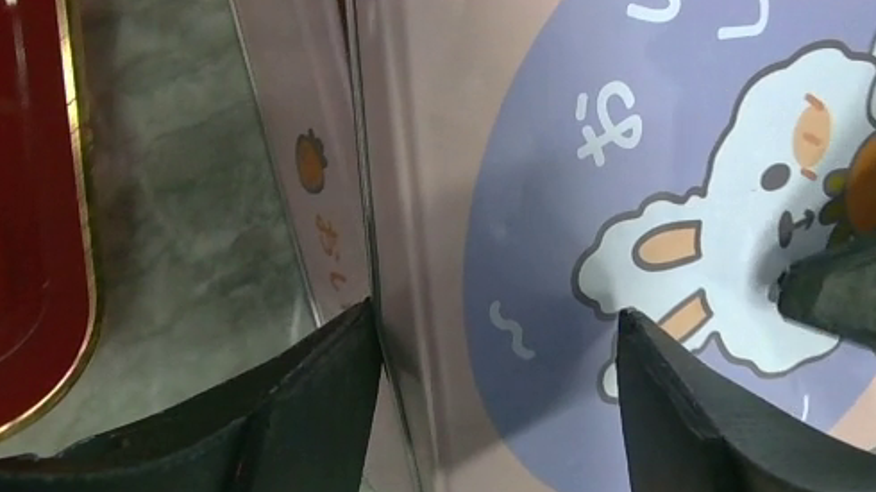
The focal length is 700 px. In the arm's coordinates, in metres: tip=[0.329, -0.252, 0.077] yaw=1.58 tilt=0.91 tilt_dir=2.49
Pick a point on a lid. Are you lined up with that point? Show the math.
Lid: at (674, 47)
Going straight down, the gripper lands at: (498, 322)
Error right in the image ≈ 0.033 m
Error up in the image ≈ 0.057 m
Image right, in the arm's axes = (cos(yaw), sin(yaw)) = (cos(1.58), sin(1.58)) = (-0.009, 1.000)
Image up, in the arm's axes = (-sin(yaw), cos(yaw)) = (-1.000, -0.009)
Move = error right * image right + error up * image up = 0.033 * (-0.009, 1.000) + 0.057 * (-1.000, -0.009) = (-0.057, 0.032) m
Goal = tip + move = (0.329, -0.252) + (-0.057, 0.032) = (0.272, -0.220) m
Length of the move = sqrt((-0.057)^2 + 0.032^2) = 0.065 m
Lined up (within 0.02 m)? 0.065 >= 0.02, so no
